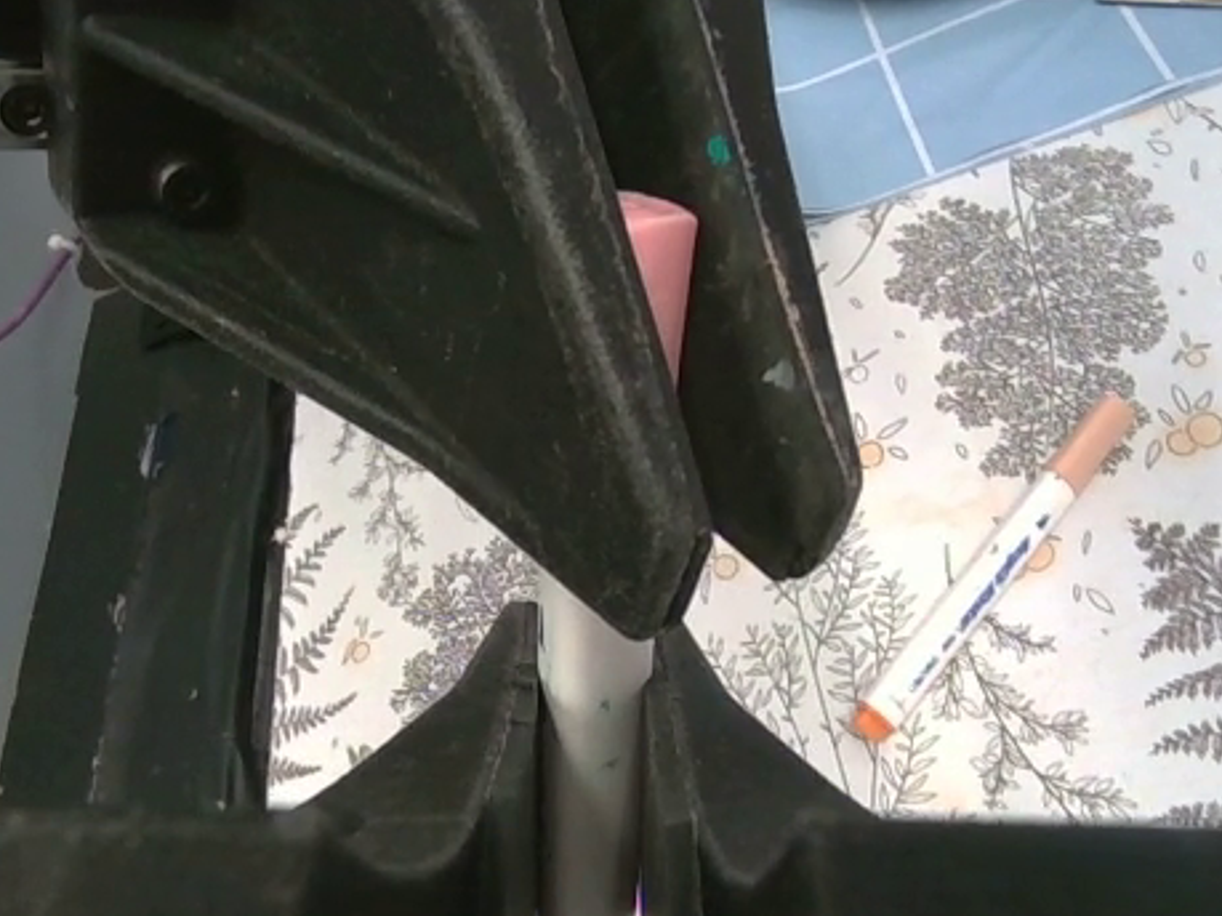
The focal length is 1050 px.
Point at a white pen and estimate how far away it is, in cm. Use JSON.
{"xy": [967, 600], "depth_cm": 29.6}
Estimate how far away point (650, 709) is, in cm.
10.6
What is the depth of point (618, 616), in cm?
8.7
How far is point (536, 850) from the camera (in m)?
0.107
